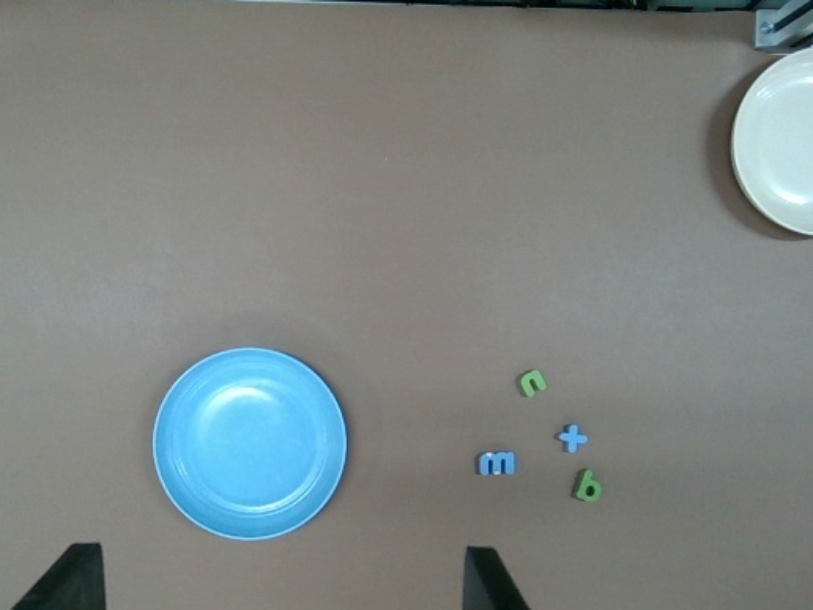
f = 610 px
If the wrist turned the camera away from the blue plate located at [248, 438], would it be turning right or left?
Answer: right
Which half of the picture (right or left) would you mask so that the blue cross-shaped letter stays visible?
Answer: left
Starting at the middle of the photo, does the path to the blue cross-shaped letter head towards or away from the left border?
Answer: away from
